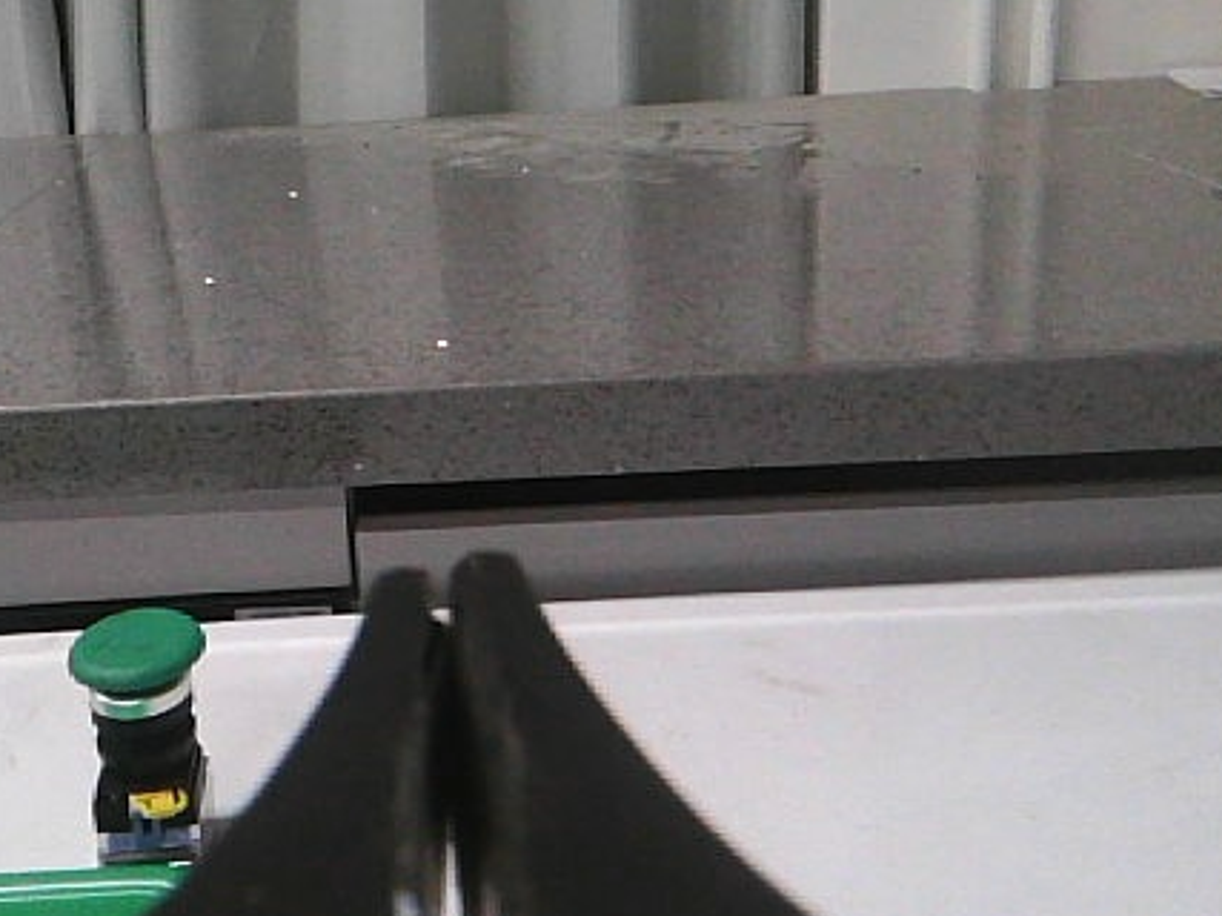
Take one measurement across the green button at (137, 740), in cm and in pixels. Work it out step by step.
Actual size: about 6.9 cm
Opposite edges: (137, 611), (137, 863)
Size in pixels = 863 - 611 = 252 px
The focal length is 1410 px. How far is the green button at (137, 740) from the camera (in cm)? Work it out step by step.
Distance = focal length * actual size / size in pixels = 1410 * 6.9 / 252 = 38.6 cm
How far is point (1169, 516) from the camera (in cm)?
55.7
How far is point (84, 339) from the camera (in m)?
0.61
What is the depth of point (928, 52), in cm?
112.7
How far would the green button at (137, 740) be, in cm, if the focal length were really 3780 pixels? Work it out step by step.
Distance = focal length * actual size / size in pixels = 3780 * 6.9 / 252 = 103.5 cm
